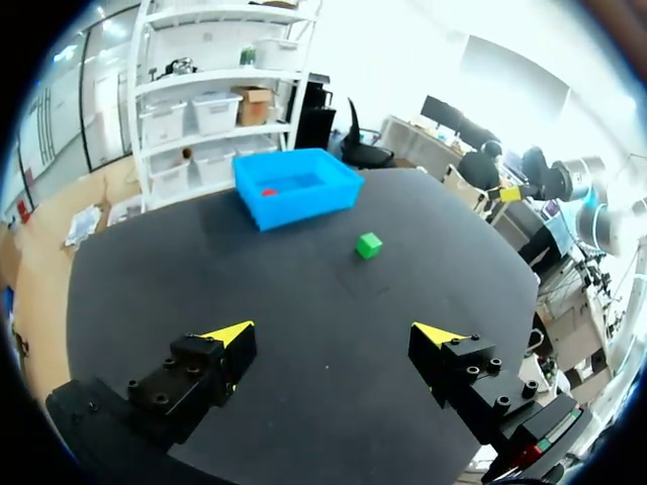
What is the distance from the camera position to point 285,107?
1528 millimetres

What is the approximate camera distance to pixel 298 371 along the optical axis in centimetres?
21.9

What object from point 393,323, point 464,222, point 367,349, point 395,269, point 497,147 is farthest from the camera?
point 497,147

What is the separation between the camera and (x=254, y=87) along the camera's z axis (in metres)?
1.147

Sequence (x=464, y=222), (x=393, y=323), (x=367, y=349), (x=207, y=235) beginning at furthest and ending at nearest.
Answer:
(x=464, y=222) → (x=207, y=235) → (x=393, y=323) → (x=367, y=349)

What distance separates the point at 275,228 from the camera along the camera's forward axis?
0.372 m

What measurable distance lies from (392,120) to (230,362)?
300.3 centimetres

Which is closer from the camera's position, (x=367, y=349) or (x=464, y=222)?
(x=367, y=349)

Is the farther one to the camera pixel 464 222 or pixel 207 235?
pixel 464 222

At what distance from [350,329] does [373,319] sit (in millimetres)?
40

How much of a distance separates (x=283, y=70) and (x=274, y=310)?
1490mm

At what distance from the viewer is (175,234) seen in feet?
0.987

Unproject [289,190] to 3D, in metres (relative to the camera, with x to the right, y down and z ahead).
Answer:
(-0.096, -0.128, 0.459)

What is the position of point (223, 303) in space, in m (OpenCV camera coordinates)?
(-0.144, 0.075, 0.251)

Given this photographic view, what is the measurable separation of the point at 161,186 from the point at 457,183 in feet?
7.382

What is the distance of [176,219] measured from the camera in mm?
325

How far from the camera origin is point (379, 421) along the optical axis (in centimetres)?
18.8

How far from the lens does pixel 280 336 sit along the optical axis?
0.794 feet

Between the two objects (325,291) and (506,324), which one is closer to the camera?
(325,291)

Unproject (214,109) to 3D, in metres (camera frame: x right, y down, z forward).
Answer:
(-0.685, -0.802, 0.908)

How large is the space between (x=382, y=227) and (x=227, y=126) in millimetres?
1202

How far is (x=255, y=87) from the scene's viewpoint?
1.154 meters

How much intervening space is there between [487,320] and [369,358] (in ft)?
0.919
